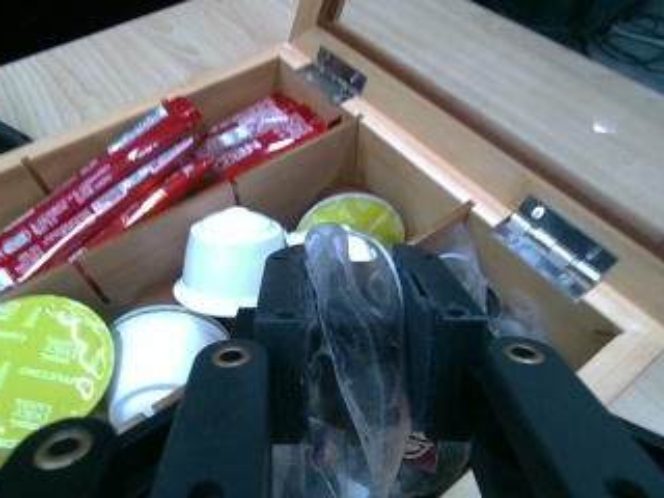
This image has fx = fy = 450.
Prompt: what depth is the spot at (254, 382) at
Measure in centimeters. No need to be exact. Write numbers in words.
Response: six centimetres

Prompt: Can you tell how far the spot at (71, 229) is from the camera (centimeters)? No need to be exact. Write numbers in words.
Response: nineteen centimetres

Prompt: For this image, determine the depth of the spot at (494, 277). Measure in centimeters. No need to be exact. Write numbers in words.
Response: nineteen centimetres

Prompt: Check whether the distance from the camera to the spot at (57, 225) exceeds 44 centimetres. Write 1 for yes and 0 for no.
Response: 0

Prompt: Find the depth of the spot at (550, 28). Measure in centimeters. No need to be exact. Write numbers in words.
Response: one hundred forty-three centimetres

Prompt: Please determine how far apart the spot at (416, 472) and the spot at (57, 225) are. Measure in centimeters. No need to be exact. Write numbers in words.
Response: eighteen centimetres

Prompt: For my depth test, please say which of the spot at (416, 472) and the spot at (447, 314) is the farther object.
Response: the spot at (416, 472)

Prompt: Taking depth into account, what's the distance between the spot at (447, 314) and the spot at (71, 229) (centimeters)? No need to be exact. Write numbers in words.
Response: seventeen centimetres

